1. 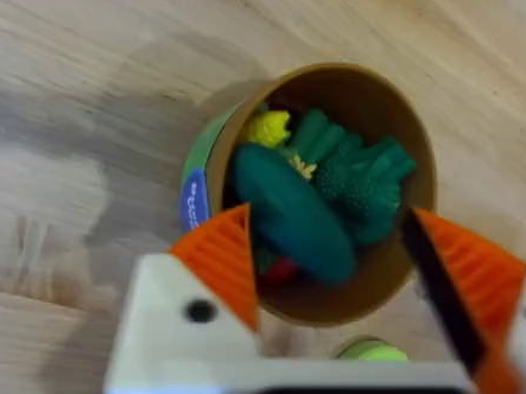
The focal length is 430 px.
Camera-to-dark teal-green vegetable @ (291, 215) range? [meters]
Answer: 0.209 meters
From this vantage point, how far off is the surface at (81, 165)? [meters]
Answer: 0.256 meters
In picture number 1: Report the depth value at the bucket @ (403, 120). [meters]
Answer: 0.253 meters
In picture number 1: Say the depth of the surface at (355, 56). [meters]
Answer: 0.352 meters
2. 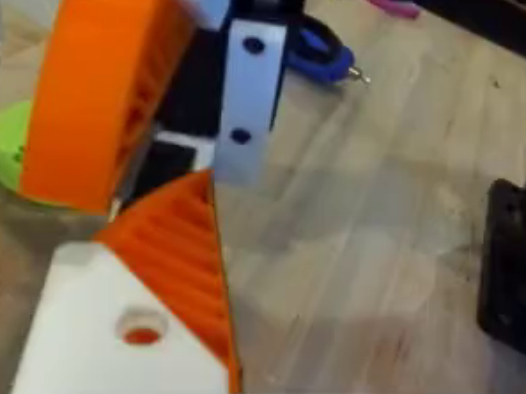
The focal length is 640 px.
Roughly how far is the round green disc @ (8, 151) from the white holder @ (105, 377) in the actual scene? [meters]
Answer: 0.303 meters
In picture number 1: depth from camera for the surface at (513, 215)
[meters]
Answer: 0.460 meters
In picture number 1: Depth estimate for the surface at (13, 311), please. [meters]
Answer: 0.241 meters
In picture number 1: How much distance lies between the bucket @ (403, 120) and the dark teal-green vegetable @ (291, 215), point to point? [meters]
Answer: 0.094 meters
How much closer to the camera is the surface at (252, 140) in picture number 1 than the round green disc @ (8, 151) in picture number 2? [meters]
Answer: 0.149 meters
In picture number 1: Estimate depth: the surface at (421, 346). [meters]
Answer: 0.410 meters
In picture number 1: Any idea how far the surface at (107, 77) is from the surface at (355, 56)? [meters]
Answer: 0.195 meters
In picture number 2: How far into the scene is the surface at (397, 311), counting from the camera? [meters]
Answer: 0.419 meters
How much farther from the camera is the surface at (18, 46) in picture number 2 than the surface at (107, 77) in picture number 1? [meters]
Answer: 0.224 meters
